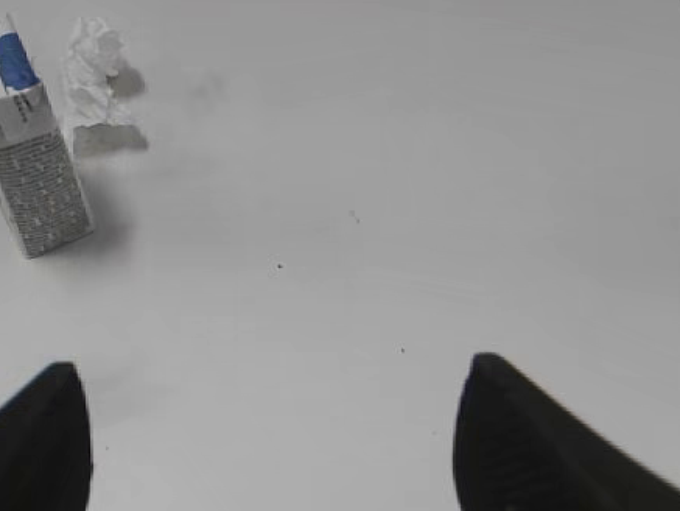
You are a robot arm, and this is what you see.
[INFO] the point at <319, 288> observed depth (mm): 388
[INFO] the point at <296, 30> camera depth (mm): 521
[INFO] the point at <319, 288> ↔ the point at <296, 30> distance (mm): 216
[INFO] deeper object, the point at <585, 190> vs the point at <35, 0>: point at <35, 0>
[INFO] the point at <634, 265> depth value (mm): 404
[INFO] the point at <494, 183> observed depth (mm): 437
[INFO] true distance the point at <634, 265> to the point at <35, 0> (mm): 433
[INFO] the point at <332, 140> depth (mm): 455
